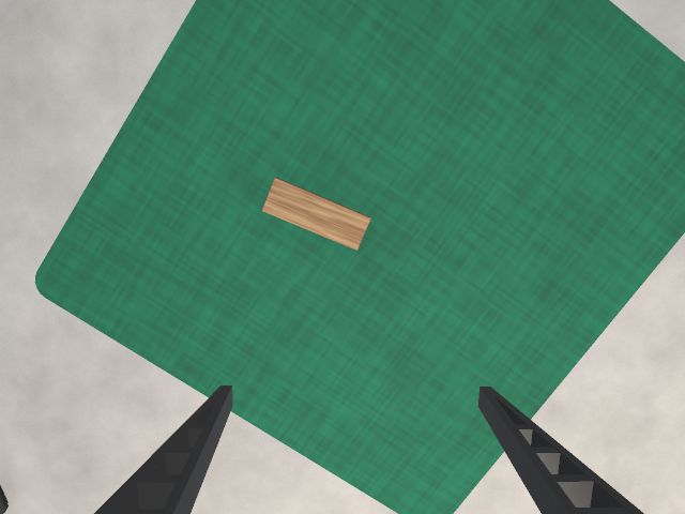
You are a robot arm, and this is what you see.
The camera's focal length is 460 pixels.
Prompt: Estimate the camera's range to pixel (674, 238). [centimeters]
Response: around 33.9 cm

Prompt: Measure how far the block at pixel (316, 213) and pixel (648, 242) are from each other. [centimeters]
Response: around 24.4 cm

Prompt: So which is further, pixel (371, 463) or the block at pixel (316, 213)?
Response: pixel (371, 463)

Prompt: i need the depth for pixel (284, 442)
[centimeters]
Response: around 36.6 cm

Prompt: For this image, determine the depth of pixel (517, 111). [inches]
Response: around 12.7 in

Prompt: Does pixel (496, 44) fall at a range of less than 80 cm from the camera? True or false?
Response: true

